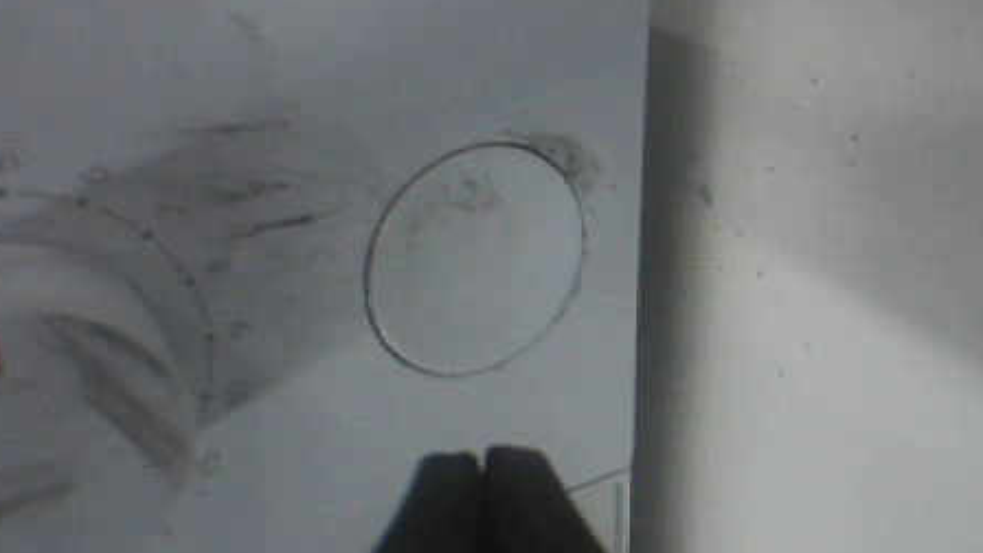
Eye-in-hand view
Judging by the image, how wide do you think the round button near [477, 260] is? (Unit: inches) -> 1.4
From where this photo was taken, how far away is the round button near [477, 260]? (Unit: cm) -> 15.5
